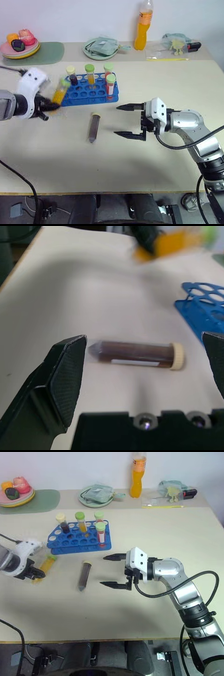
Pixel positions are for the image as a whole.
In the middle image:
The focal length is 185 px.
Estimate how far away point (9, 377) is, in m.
0.175
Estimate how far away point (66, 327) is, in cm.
24.1
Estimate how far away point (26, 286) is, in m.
0.297
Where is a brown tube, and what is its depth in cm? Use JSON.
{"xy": [136, 354], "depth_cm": 20.7}
